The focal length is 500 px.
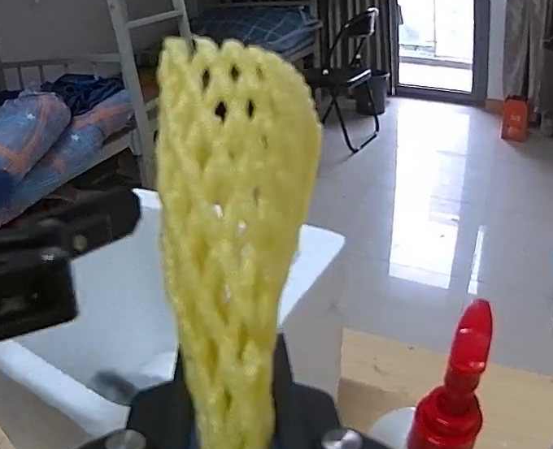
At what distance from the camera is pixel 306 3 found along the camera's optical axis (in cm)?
332.0

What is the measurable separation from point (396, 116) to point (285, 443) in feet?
10.900

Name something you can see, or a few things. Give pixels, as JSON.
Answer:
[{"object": "yellow foam net", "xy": [231, 235]}]

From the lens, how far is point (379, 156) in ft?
8.735

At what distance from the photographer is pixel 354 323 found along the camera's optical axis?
1541 millimetres

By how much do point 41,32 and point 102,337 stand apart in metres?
2.668

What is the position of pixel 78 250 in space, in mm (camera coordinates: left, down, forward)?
(61, 8, 147)

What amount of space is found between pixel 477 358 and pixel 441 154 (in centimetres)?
268.1

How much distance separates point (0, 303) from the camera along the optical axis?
0.366 ft

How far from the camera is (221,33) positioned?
3114mm

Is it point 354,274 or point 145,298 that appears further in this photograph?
point 354,274

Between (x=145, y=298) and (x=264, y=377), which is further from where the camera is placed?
(x=145, y=298)

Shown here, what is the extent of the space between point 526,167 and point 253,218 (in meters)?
2.767

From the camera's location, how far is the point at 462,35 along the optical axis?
3.283 meters

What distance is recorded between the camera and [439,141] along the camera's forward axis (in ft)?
9.293

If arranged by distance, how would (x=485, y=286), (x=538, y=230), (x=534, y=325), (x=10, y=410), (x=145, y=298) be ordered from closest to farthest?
(x=10, y=410) < (x=145, y=298) < (x=534, y=325) < (x=485, y=286) < (x=538, y=230)

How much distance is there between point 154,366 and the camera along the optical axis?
1.260 ft

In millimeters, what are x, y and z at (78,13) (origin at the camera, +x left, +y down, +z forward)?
(1166, -1274, 2629)
